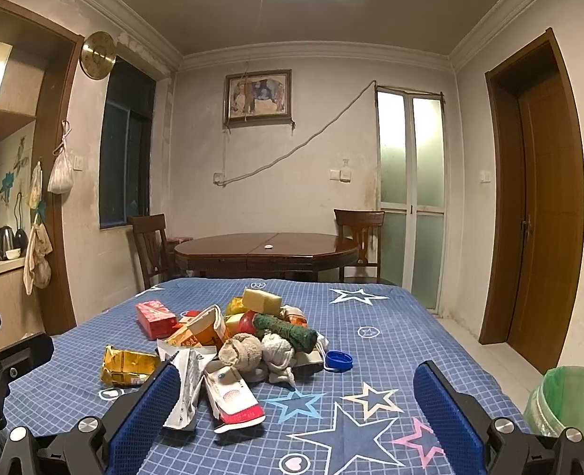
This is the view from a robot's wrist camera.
Q1. For the spot at (x=322, y=306) and the spot at (x=258, y=116), whose distance to the camera is larger? Reply in plain English.
A1. The spot at (x=258, y=116), I'd say.

Q2. Check: the spot at (x=470, y=159) nearer than 4 m to camera?
A2. yes

Q3. Is the separation between the spot at (x=158, y=195) and the camera under 1 m?
A3. no

Q4. distance camera the spot at (x=210, y=171)
No need to be exact. Reply in plain English.
A4. 2.4 m or so.

Q5. how far away is the spot at (x=168, y=213) from the camera in this shot
No need to be exact. Reply in plain English.
A5. About 2.5 m.

Q6. Work out how far the spot at (x=393, y=64) is from the camera's viewpoint. No need to be exact. Reply in plain English.
A6. Looks like 2.2 m.

Q7. What distance separates the spot at (x=393, y=64) from the spot at (x=470, y=159)? No need to be exact. Reply in plain English.
A7. Just about 1.1 m.

